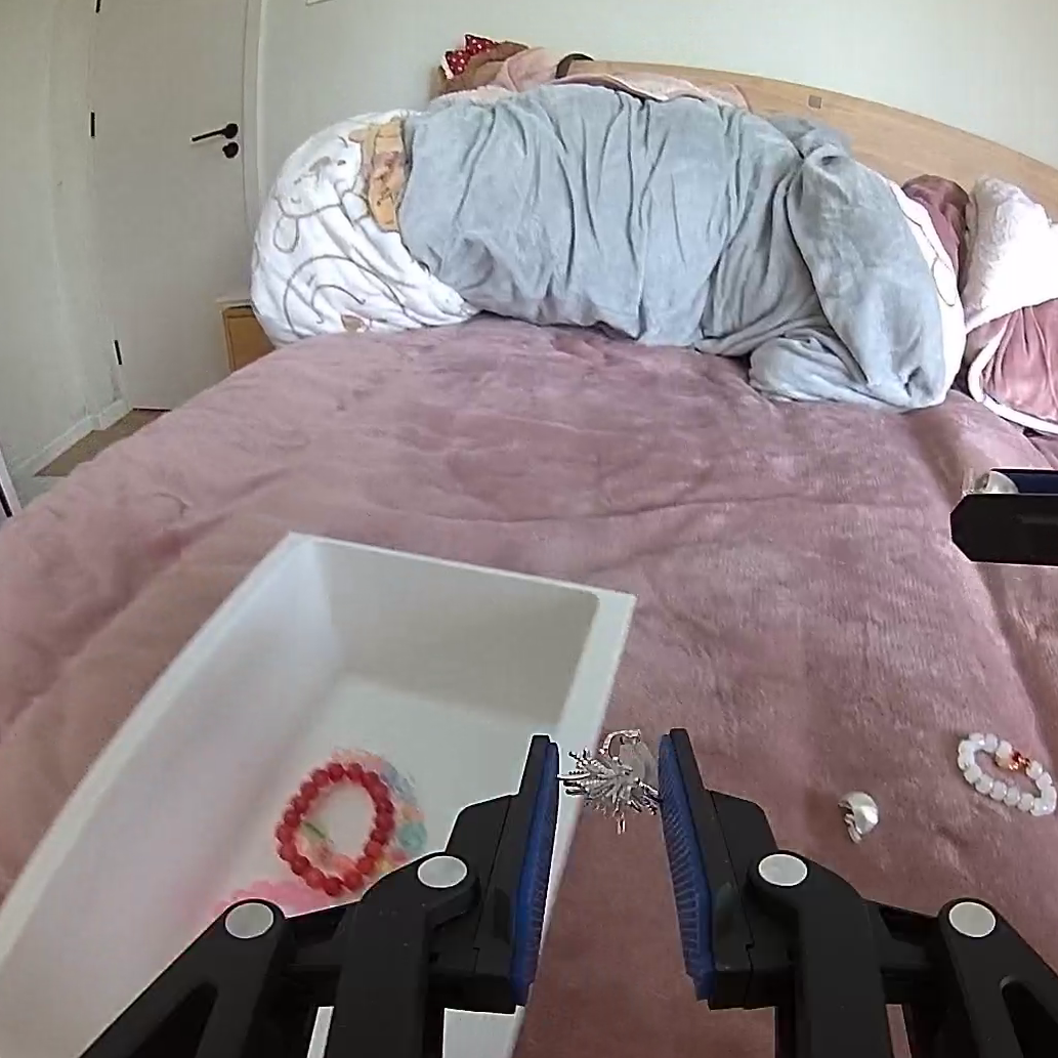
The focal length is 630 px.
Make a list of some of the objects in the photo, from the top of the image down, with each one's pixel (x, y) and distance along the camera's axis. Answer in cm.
- gray blanket: [714, 227], 78.7 cm
- white bead bracelet: [992, 787], 30.0 cm
- red bead bracelet: [301, 843], 26.6 cm

